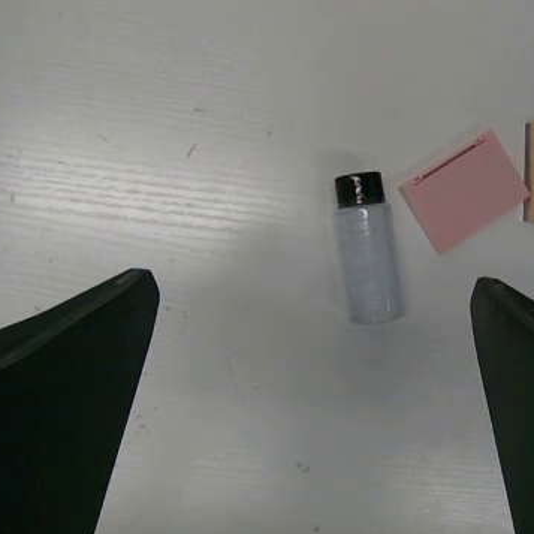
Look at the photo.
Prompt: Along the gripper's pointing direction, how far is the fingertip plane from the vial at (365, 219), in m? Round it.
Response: Approximately 0.14 m.

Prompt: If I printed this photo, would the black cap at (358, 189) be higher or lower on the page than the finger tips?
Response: The black cap at (358, 189) is higher in the photo.

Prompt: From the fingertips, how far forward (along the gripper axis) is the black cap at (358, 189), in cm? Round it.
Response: Something like 15 cm.

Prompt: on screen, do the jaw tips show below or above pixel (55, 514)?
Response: In the picture, the jaw tips are above pixel (55, 514).

